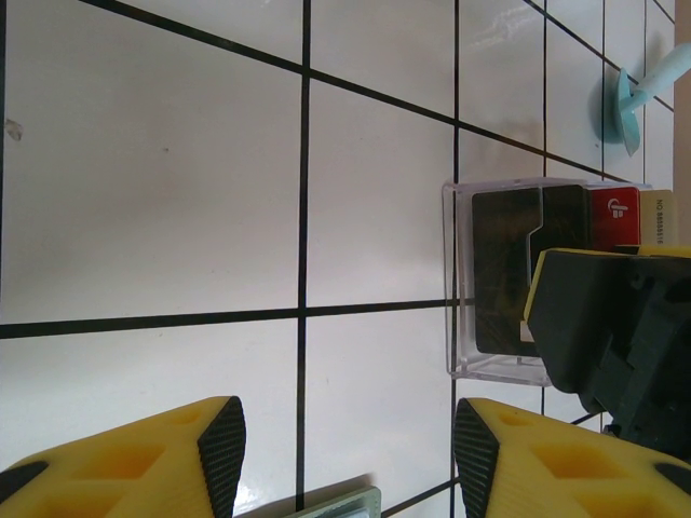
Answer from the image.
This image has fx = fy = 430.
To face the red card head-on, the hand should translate 135 mm right and 2 mm up.
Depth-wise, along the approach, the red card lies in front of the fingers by 136 mm.
